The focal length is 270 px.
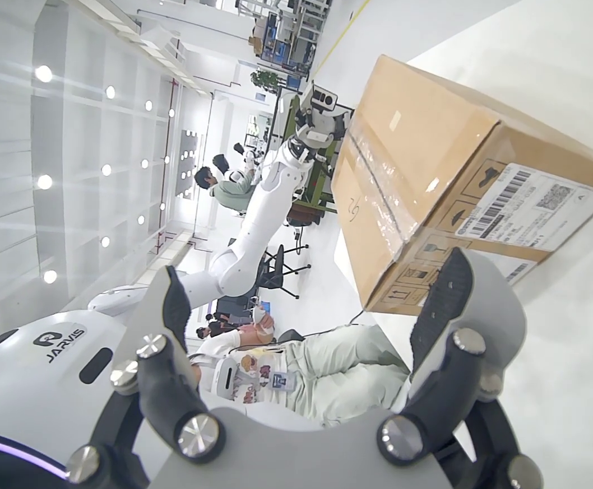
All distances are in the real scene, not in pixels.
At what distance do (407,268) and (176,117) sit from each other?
7.56m

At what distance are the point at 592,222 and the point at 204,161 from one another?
23.685 feet

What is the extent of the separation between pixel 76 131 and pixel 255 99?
3.56 m

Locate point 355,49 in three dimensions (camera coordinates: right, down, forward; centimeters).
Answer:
(66.5, -226.9, 300.1)

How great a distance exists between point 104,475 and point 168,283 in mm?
58

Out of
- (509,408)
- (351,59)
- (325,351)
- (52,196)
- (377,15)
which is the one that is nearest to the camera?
(509,408)

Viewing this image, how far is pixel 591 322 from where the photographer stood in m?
0.21

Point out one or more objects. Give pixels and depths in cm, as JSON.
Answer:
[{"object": "white label", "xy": [528, 203], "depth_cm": 21.5}]

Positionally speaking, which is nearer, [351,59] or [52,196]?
[351,59]

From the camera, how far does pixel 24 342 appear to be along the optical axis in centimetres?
37.0

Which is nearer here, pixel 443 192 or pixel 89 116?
pixel 443 192

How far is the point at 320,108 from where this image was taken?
590 mm

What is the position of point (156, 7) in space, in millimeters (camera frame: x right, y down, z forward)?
(-2591, -4377, 4763)

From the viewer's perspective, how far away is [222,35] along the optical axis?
5.05 m

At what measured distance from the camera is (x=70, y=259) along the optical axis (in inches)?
177.86

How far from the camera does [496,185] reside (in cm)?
20.4

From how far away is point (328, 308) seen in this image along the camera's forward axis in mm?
2411

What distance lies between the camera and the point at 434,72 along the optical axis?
53.4cm
